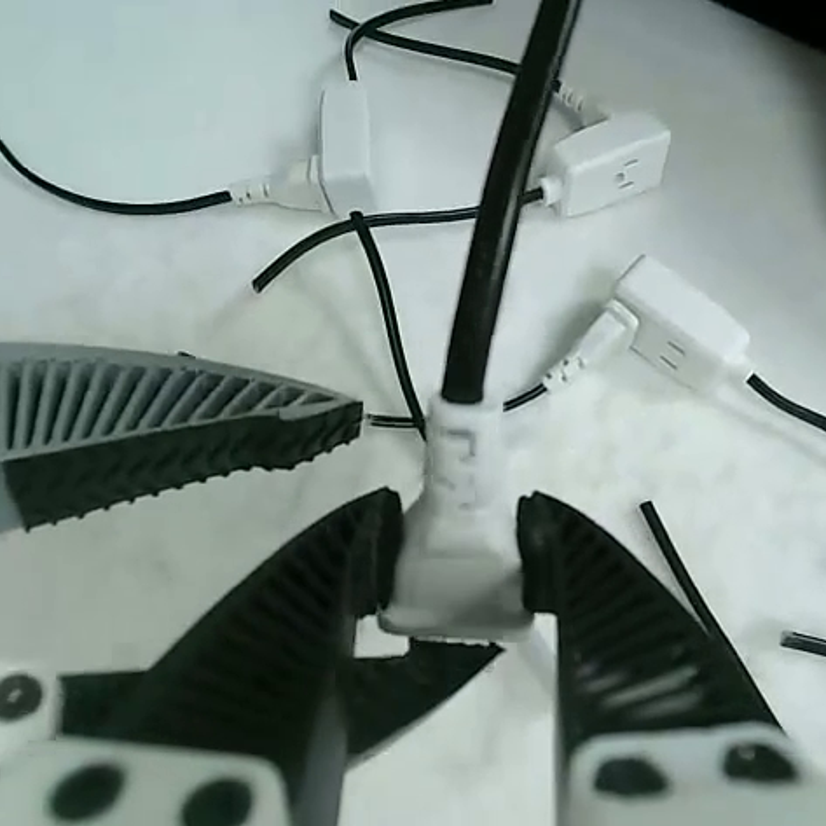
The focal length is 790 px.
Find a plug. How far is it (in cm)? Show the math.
Pixel: (612, 161)
Edges: (544, 188), (670, 137)
Size in pixels = √((670 - 544)² + (188 - 137)²) = 136 px
Physical size ≈ 5.5 cm
Distance from the camera = focal length × physical size / size in pixels = 790 × 5.5 / 136 = 31.9 cm
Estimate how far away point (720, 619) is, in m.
0.254
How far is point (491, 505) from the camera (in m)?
0.118
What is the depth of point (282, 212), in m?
0.340
